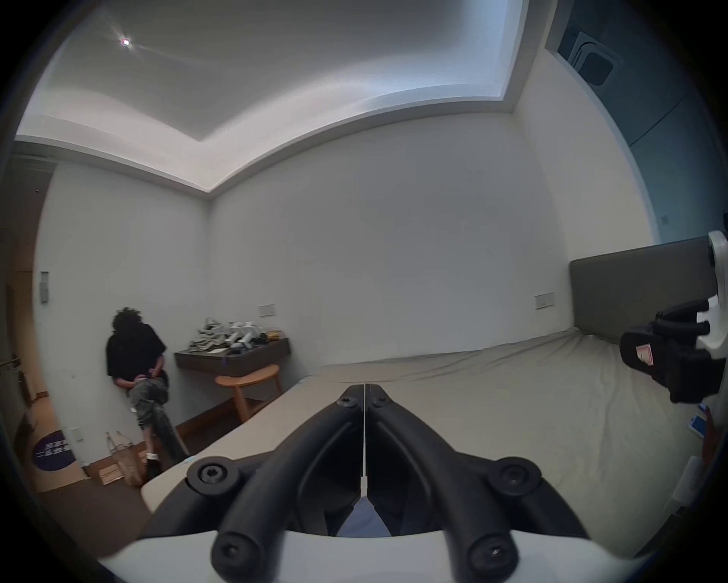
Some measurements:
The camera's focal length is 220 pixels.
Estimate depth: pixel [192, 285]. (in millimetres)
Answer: approx. 1722 mm
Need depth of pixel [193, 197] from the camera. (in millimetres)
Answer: approx. 1751 mm
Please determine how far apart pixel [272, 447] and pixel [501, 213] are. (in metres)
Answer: approx. 1.851 m
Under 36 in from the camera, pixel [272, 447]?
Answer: yes
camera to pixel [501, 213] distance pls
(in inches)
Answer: approx. 49.6 in
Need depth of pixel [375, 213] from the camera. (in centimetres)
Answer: approx. 149.3 cm
